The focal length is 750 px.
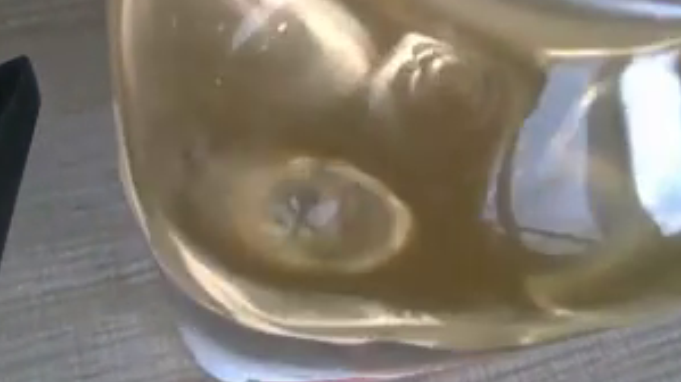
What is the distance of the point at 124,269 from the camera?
199 millimetres

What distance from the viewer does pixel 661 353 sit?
0.735 ft

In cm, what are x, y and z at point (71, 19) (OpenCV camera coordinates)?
(-8.4, -5.4, 22.3)

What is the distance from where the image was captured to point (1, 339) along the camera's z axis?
18.6cm

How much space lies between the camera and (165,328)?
0.197 metres

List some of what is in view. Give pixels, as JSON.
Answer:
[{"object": "jar", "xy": [449, 167]}]

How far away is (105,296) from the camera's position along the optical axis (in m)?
0.196

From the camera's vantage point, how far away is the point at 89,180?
8.11 inches

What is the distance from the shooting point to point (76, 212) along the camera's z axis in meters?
0.202

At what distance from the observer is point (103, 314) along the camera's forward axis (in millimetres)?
194
